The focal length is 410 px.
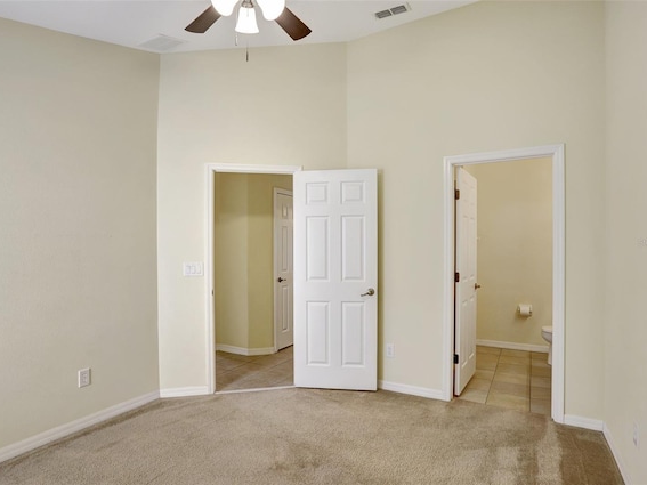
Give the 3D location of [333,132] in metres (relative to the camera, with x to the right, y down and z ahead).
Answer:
(0.10, -1.06, 3.95)

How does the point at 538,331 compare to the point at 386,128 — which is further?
the point at 538,331

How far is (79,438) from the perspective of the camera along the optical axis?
9.45ft

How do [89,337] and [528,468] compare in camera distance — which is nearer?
[528,468]

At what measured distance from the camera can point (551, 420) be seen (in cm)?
315

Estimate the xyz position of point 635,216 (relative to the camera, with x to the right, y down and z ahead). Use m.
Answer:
(1.72, -0.15, 2.30)

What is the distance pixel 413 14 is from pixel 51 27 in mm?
2809

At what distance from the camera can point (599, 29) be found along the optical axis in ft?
9.68

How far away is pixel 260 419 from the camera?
3180mm

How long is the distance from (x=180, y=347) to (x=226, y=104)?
2.27 m

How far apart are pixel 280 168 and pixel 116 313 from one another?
190cm

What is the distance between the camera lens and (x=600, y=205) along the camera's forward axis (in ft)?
9.73

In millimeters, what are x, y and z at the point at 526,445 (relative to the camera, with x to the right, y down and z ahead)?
(1364, 1366, 2778)

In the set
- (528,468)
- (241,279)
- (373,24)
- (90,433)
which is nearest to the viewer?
(528,468)

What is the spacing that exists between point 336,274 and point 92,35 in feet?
9.14

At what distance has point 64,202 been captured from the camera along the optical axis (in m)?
3.01

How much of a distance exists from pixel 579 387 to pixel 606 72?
226cm

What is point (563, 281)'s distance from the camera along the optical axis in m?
3.09

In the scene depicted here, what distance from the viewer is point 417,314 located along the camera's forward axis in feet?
12.0

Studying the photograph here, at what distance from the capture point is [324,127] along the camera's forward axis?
394 centimetres

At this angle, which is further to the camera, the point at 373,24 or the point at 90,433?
the point at 373,24

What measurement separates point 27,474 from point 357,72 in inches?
157

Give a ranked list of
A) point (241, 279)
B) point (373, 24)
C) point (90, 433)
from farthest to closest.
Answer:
point (241, 279), point (373, 24), point (90, 433)
